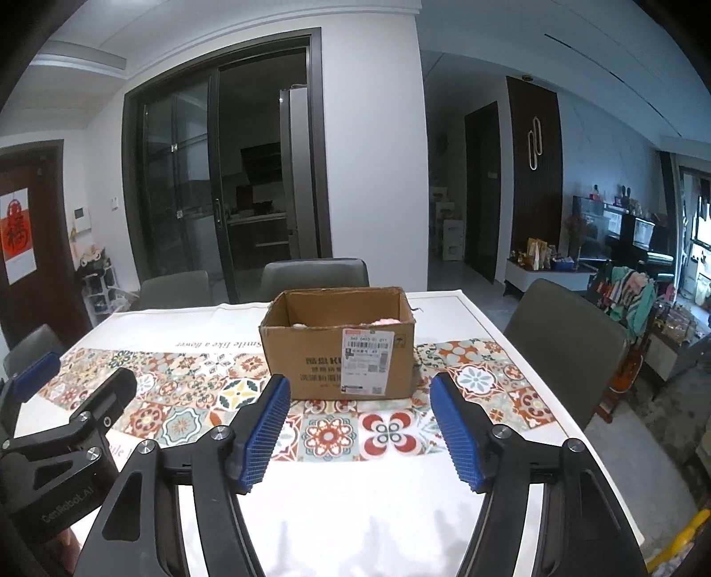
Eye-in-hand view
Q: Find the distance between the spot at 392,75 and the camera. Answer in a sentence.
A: From where the picture was taken, the spot at 392,75 is about 3.8 feet away.
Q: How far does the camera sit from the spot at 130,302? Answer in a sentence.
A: The photo places the spot at 130,302 at a depth of 5.1 feet.
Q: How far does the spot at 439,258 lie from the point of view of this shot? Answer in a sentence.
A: Relative to the camera, the spot at 439,258 sits at a depth of 11.9 feet.
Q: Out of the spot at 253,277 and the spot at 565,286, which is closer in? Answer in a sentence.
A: Comparing the spot at 253,277 and the spot at 565,286, the smaller distance from the camera belongs to the spot at 565,286.
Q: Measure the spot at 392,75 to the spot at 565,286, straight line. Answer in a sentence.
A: The estimated distance from the spot at 565,286 to the spot at 392,75 is 7.7 feet.
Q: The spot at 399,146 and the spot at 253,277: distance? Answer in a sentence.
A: The distance separating the spot at 399,146 and the spot at 253,277 is roughly 8.6 feet.
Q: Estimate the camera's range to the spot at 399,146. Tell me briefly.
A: The depth of the spot at 399,146 is 4.5 feet.
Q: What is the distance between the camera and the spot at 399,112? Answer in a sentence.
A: The spot at 399,112 lies at roughly 4.2 feet from the camera.
